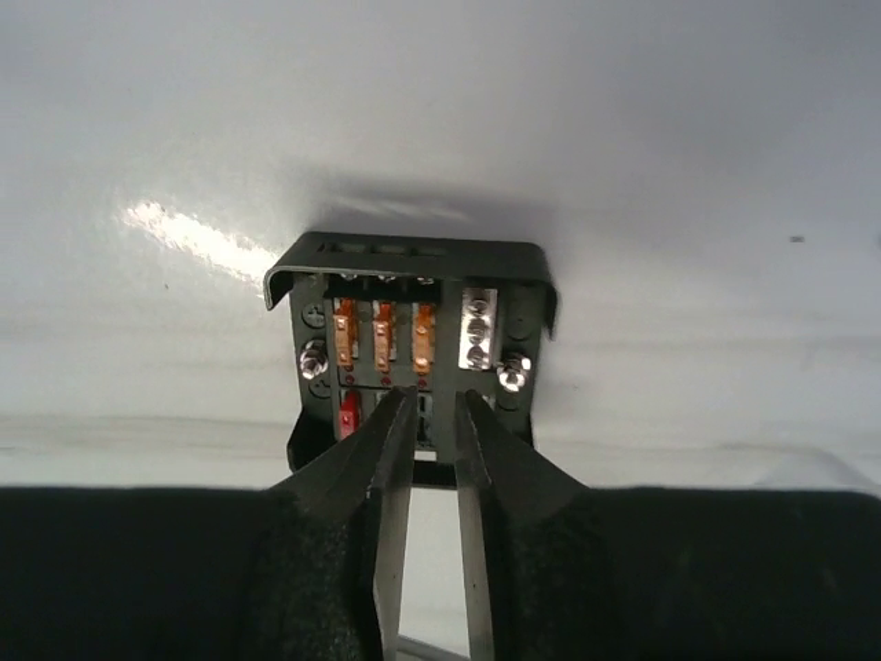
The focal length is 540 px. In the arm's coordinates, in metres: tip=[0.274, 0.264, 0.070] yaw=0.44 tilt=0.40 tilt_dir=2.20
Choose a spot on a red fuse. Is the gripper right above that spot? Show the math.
Red fuse: pixel (350, 412)
Going straight down, the gripper lands at: (435, 346)
Error right in the picture ≈ -0.030 m
Error up in the picture ≈ -0.028 m
Picture right, in the arm's axes = (cos(yaw), sin(yaw)) = (cos(0.44), sin(0.44)) = (0.905, 0.426)
Picture up, in the arm's axes = (-sin(yaw), cos(yaw)) = (-0.426, 0.905)
Move = error right × picture right + error up × picture up = -0.030 × (0.905, 0.426) + (-0.028) × (-0.426, 0.905) = (-0.015, -0.038) m
New position = tip + move = (0.274, 0.264) + (-0.015, -0.038) = (0.259, 0.226) m
Length of the move = √((-0.015)² + (-0.038)²) = 0.041 m
Lined up (within 0.02 m)? 0.041 ≥ 0.02, so no
